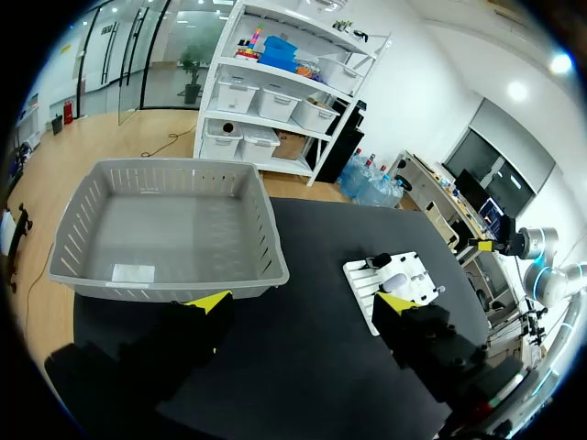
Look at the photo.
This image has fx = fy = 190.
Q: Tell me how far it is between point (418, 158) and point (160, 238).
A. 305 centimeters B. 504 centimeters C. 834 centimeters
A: A
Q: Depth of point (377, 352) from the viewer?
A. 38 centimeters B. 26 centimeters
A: B
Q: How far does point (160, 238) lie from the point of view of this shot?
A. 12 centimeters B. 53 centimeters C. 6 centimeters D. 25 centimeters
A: D
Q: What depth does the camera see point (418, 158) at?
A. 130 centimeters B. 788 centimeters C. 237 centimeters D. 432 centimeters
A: C
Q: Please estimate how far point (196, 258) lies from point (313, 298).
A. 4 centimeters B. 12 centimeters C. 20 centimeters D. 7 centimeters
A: C
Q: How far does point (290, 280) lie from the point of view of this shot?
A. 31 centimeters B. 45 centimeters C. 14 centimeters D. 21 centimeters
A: A
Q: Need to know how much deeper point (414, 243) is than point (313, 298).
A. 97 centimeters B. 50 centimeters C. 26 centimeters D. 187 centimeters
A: C
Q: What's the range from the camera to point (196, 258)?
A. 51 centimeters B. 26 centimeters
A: B
